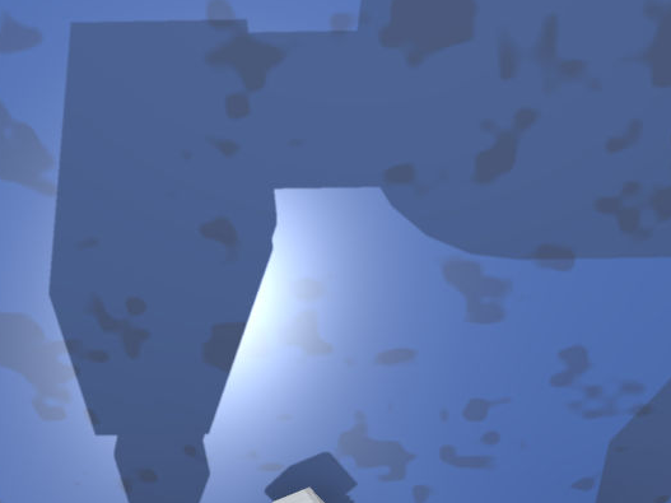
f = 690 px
the spot at column 600, row 240 camera distance - 8.8 cm
the spot at column 111, row 366 or the spot at column 163, row 18 nearer camera - the spot at column 163, row 18
the spot at column 517, row 240 camera depth - 8.8 cm
the spot at column 38, row 311 distance from viewpoint - 9.7 cm
the spot at column 29, row 78 depth - 7.9 cm
the spot at column 43, row 88 observed depth - 8.0 cm
